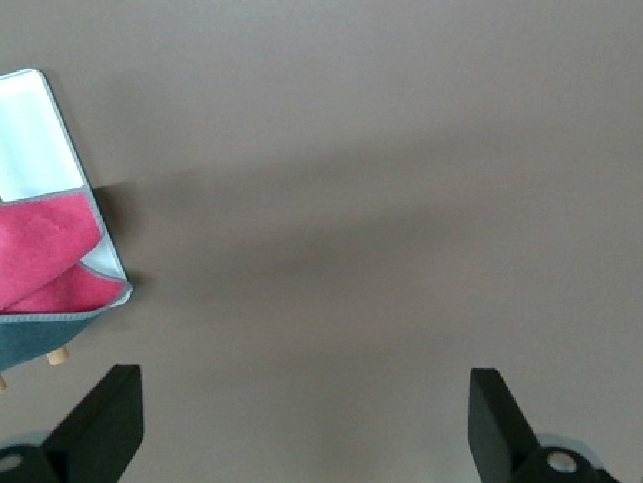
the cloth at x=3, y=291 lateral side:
left
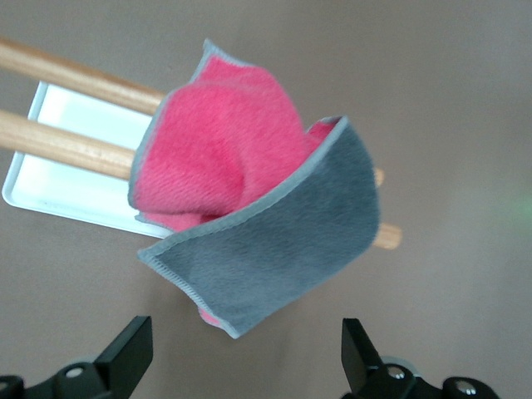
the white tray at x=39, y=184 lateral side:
left
